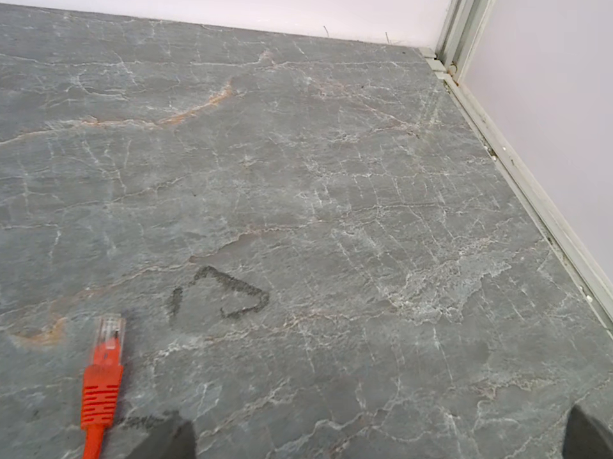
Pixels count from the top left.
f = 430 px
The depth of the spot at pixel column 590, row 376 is 9.1 inches.
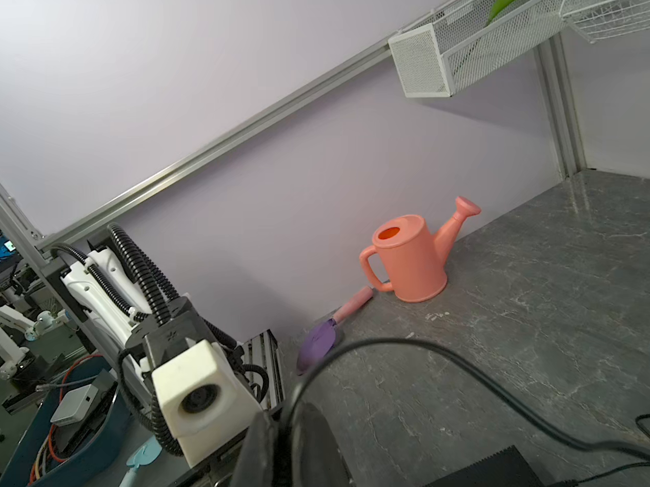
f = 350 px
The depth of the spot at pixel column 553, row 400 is 16.5 inches.
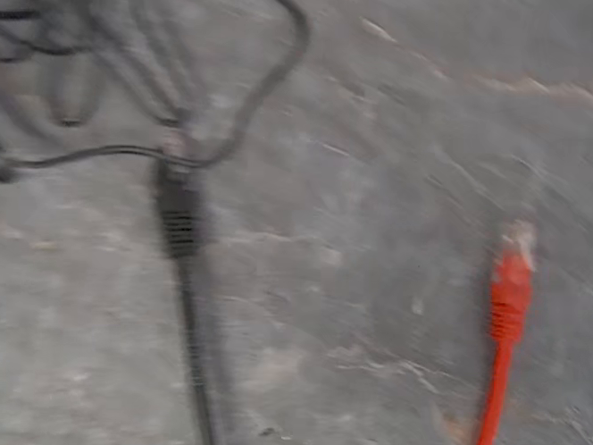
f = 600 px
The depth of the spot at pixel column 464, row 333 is 9.4 inches.
